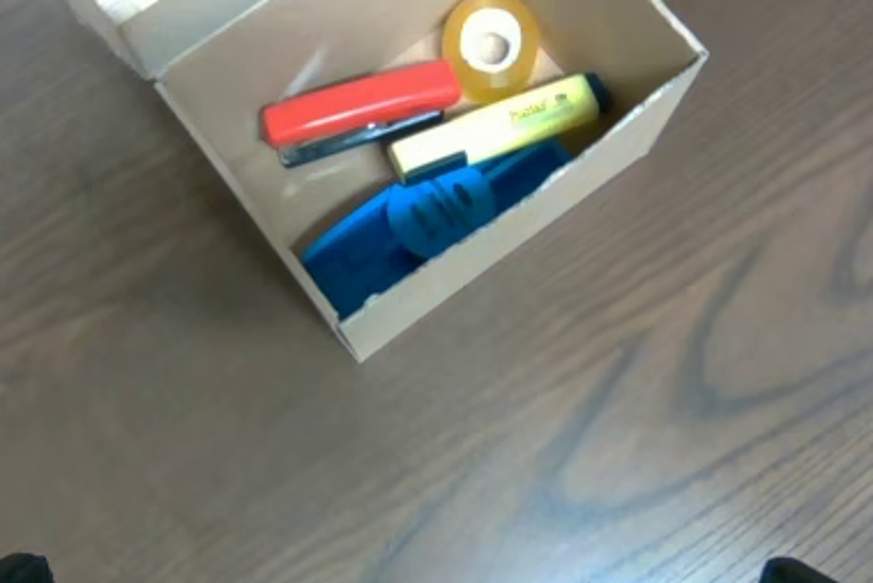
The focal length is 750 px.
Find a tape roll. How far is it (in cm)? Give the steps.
Position in the image: (489, 44)
Edge pixels: (452, 64), (535, 23)
Size in the image = √((535 - 452)² + (64 - 23)²) = 93 px
Physical size ≈ 5.0 cm
Distance = focal length × physical size / size in the image = 750 × 5.0 / 93 = 40.3 cm
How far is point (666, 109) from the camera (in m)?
0.33
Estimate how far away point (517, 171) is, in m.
0.38
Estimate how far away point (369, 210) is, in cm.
37.7
